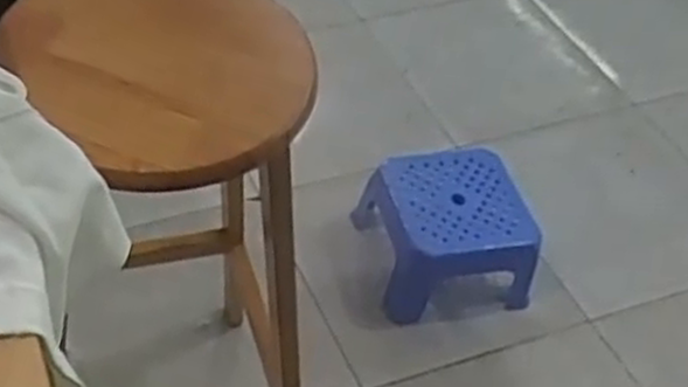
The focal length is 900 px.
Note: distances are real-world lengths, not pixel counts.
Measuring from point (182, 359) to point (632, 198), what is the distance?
859 millimetres

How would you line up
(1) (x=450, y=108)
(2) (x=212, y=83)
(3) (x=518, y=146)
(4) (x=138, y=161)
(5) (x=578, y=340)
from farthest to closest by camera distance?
(1) (x=450, y=108) > (3) (x=518, y=146) > (5) (x=578, y=340) > (2) (x=212, y=83) > (4) (x=138, y=161)

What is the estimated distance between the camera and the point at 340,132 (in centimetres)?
176.1

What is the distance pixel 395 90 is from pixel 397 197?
0.48 meters

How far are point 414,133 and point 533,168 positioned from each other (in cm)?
26.9

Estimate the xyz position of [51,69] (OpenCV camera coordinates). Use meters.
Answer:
(-0.242, -0.103, 0.721)

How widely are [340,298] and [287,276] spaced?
2.009 ft

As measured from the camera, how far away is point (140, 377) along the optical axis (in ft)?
4.33

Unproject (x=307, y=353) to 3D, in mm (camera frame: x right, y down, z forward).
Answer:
(-57, 237, 1370)

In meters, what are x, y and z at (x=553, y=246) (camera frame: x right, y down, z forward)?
(0.335, 0.084, 1.576)

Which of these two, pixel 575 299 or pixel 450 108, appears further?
pixel 450 108

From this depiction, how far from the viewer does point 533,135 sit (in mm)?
1729

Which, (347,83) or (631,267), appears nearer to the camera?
(631,267)

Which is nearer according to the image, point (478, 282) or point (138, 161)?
point (138, 161)

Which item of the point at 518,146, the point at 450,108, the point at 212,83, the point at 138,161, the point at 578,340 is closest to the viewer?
the point at 138,161

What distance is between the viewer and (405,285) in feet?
4.92

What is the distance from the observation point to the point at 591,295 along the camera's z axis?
1.54 m

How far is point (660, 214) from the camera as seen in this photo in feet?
5.59

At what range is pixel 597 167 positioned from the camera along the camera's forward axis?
5.689 feet

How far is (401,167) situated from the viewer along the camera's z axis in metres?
1.48

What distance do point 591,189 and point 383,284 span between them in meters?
0.45

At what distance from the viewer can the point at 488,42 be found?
202.7cm

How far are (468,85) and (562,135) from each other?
267mm
